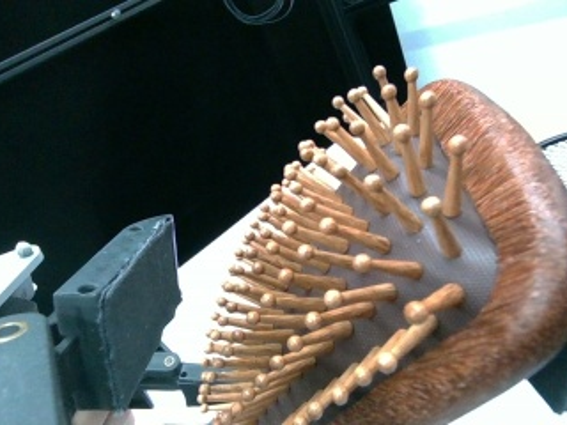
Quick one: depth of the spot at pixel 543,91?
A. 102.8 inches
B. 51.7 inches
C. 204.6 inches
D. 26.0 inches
B
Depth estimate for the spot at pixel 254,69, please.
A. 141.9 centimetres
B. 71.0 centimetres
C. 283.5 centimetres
A
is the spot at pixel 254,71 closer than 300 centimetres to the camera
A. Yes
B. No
A
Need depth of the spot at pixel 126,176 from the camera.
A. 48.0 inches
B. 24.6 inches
A
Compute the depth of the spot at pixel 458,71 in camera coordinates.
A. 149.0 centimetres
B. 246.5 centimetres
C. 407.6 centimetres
A
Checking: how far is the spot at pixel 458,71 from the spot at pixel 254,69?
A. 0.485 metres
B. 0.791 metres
B
